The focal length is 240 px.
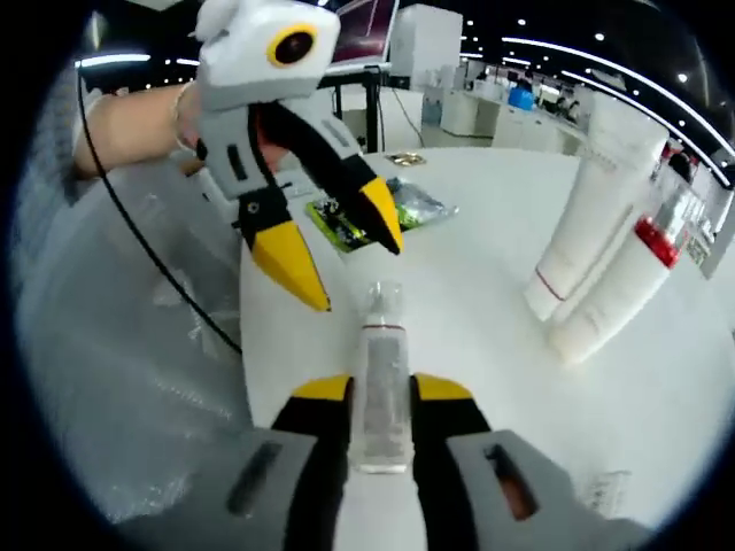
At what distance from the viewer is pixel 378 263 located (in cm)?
22.5

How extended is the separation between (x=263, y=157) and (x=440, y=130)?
407.1 centimetres

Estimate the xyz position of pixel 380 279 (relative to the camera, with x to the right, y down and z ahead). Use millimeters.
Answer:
(0, 8, 211)

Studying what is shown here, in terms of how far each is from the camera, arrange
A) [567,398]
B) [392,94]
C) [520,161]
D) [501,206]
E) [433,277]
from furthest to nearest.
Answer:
[392,94] → [520,161] → [501,206] → [433,277] → [567,398]

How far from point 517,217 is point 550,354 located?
0.20 meters

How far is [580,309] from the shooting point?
0.13 m

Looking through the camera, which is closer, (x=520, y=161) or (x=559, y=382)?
(x=559, y=382)

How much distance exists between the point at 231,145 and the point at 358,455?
6.42 inches

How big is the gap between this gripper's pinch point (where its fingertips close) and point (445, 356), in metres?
0.05

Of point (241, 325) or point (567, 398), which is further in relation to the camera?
point (241, 325)

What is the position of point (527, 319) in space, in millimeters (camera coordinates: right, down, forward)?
(128, 43, 178)

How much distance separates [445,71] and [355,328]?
4449mm

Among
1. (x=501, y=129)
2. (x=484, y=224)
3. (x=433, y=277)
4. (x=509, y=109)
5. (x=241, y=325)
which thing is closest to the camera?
(x=241, y=325)

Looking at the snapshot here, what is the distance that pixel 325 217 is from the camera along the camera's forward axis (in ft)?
0.90

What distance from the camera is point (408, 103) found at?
162.1cm

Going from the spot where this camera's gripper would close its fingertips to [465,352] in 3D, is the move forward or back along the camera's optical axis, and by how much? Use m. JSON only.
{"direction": "forward", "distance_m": 0.034}

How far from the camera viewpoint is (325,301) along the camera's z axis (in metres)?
0.12

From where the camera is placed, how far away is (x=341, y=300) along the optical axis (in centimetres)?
19.6

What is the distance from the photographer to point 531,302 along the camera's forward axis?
0.610ft

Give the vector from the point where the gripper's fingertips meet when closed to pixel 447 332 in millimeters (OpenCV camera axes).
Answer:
(40, -8, 47)

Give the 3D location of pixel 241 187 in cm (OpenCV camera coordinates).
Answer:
(-6.6, -3.9, 9.6)

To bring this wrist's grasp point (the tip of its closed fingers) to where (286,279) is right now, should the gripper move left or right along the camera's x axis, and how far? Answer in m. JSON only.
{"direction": "left", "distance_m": 0.055}

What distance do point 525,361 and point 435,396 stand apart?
113 millimetres

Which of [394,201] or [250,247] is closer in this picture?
[250,247]

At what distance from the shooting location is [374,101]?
600 mm

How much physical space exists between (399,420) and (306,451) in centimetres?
6.0

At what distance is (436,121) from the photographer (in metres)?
3.45
